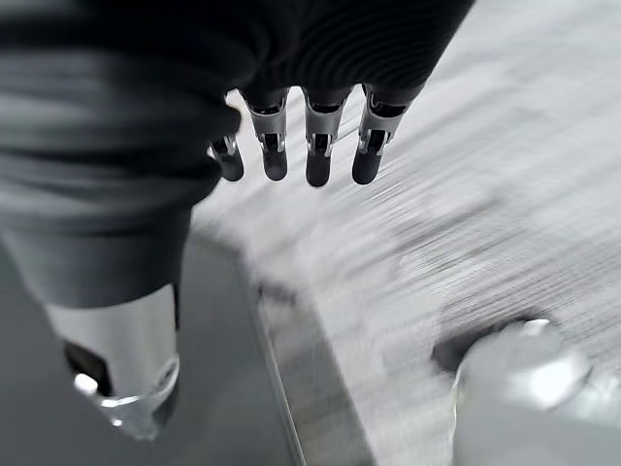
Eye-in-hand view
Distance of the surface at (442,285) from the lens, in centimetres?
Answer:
56.6 centimetres
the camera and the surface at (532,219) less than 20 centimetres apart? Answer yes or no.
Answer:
no
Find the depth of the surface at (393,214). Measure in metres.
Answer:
0.639 metres
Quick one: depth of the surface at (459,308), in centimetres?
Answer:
54.5 centimetres
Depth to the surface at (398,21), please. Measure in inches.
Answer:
2.5 inches
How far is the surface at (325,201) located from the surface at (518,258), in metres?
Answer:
0.385 metres
